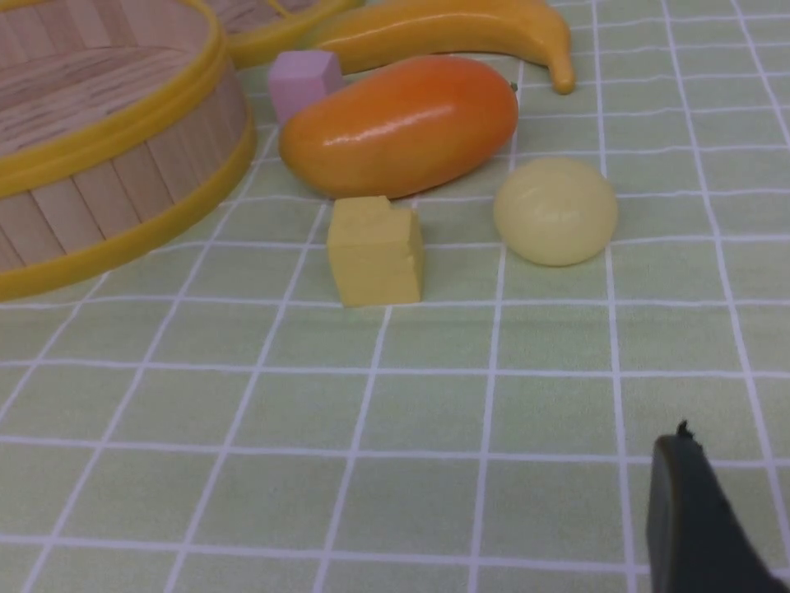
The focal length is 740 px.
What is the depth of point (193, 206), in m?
0.387
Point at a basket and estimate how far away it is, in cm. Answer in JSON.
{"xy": [92, 126], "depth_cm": 33.5}
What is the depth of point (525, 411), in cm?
28.0
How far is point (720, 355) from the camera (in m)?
0.289
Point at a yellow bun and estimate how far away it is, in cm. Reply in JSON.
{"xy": [556, 196], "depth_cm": 32.2}
